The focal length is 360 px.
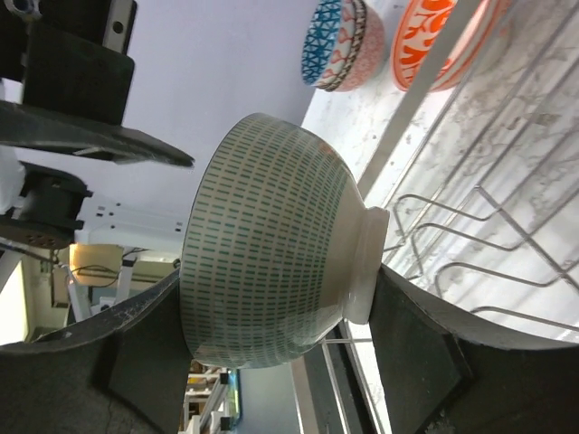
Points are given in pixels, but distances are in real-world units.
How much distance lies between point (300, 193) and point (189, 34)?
658 mm

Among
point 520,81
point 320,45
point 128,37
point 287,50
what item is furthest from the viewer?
point 287,50

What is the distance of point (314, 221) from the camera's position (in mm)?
117

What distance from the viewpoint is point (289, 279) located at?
11.2 cm

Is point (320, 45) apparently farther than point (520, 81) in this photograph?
Yes

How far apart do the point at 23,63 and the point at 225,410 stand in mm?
846

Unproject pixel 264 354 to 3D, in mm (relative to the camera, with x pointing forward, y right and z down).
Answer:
(121, -8, 47)

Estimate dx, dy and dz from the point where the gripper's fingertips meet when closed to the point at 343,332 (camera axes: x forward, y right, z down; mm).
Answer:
(295, 72, 123)

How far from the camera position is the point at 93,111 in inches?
7.57

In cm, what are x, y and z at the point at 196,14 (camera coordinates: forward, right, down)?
(63.4, -16.5, -36.7)

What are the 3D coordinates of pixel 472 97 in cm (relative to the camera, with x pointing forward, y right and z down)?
(31.5, 16.6, -10.8)

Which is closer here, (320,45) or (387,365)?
(387,365)

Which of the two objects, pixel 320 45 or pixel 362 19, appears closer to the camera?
pixel 362 19

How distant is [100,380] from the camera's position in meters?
0.06

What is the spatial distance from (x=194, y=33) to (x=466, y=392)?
729 millimetres

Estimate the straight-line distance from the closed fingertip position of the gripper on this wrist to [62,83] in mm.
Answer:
146

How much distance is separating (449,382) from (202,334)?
0.245ft

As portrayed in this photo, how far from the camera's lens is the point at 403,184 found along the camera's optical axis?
38.8 cm

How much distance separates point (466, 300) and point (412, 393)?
22.8 cm

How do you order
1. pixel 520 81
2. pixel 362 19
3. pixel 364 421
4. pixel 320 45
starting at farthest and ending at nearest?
pixel 320 45, pixel 362 19, pixel 364 421, pixel 520 81

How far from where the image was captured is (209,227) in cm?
10.9

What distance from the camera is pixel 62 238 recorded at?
0.45 metres

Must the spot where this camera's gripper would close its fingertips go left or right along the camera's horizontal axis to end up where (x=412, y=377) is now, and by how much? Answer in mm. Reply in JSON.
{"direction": "right", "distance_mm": 33}

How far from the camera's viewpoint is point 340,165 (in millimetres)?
137

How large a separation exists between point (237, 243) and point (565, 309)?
0.724ft

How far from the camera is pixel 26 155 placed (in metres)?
0.74

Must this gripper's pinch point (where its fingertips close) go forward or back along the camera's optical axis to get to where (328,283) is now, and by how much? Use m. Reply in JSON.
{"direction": "back", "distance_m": 0.028}
